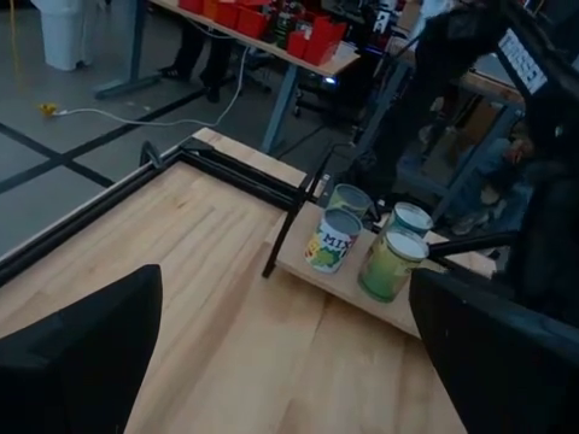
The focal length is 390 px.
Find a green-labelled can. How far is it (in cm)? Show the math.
Pixel: (399, 248)
Edge pixels: (366, 292), (413, 232)
Apparent span = sqrt((413 - 366)^2 + (292 - 232)^2) = 76 px
True span: about 11.9 cm
Distance = focal length * true span / apparent span = 390 * 11.9 / 76 = 61.1 cm
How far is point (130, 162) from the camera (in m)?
2.31
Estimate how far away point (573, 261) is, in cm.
34.9
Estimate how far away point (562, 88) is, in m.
0.37
